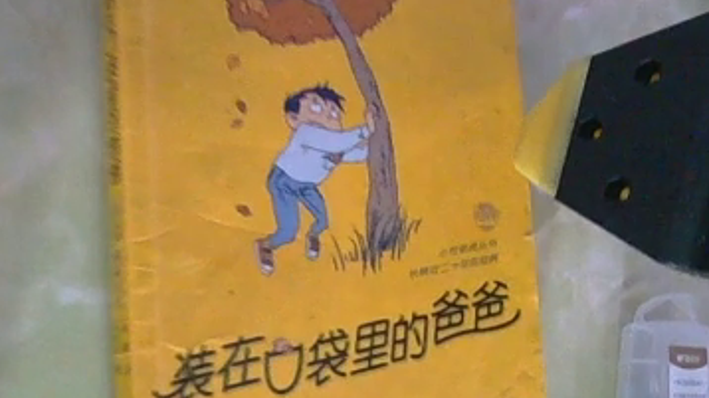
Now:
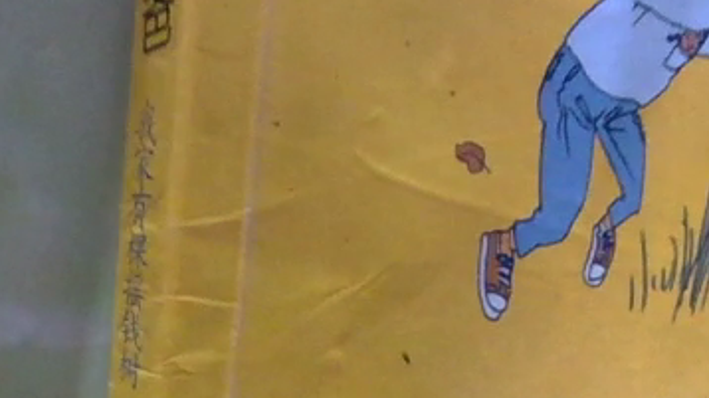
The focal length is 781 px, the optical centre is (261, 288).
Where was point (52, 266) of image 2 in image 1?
[86, 270]
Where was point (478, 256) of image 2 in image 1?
[255, 249]
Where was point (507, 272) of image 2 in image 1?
[270, 255]
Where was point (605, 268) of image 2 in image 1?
[317, 252]
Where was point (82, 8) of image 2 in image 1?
[88, 175]
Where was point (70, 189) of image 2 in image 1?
[90, 240]
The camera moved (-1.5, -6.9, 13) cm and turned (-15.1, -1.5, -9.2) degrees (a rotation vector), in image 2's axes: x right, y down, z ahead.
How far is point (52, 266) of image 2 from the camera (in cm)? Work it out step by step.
Match in image 1: (86, 270)
Lens distortion: small
With the camera's turn undone = (86, 270) rotated by (15.1, 1.5, 9.2) degrees = (122, 31)
Shift in y = 31 - 266 = -235 px
Pixels from centre = 31 - 288 = -257 px
Depth = (focal length · move down - pixels from centre · move ahead) / shift = (781 · (-6.9) - (-257) · 13) / (-235) = (-5388.9 - (-3341)) / (-235) = -2047.9 / (-235) = 8.7 cm
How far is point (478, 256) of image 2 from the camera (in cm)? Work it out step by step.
Match in image 1: (255, 249)
Lens distortion: small
With the camera's turn undone = (255, 249) rotated by (15.1, 1.5, 9.2) degrees = (299, 37)
Shift in y = 37 - 256 = -219 px
Pixels from centre = 37 - 288 = -251 px
Depth = (focal length · move down - pixels from centre · move ahead) / shift = (781 · (-6.9) - (-251) · 13) / (-219) = (-5388.9 - (-3263)) / (-219) = -2125.9 / (-219) = 9.7 cm
